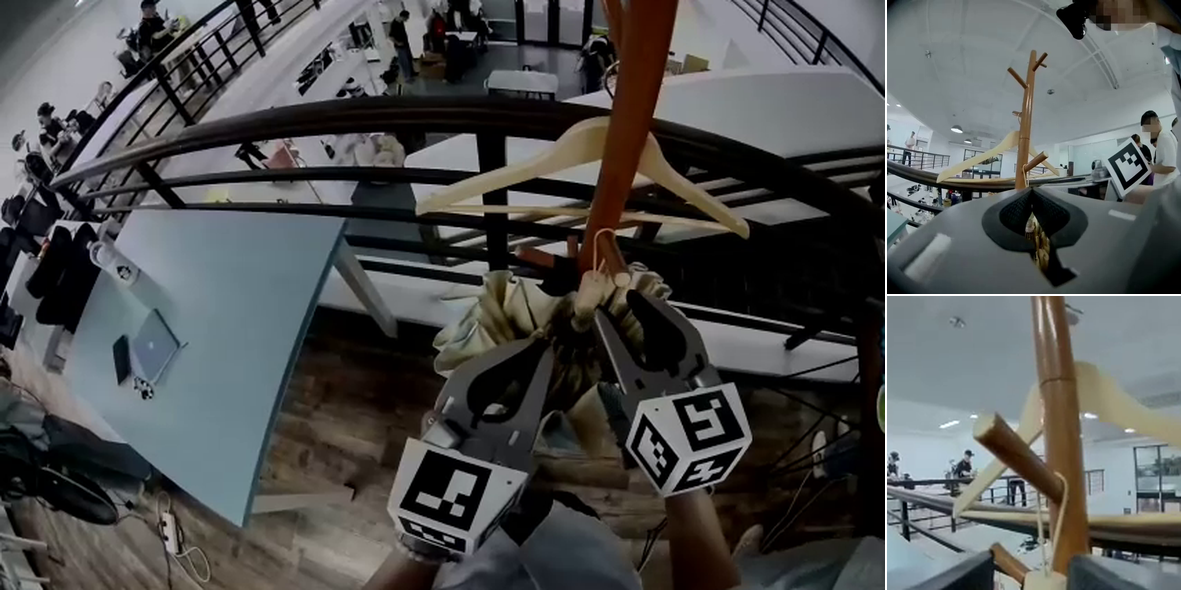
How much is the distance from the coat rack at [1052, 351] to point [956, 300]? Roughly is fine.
3.2 meters

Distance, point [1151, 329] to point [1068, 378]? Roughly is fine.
4.0 meters

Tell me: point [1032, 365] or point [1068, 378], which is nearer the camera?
Point [1068, 378]

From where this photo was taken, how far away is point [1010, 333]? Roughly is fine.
3.2 meters

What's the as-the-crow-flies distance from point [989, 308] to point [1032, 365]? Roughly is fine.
1.5 meters

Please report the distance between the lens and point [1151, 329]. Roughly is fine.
3.2 meters

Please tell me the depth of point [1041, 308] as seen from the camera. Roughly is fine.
0.2 meters

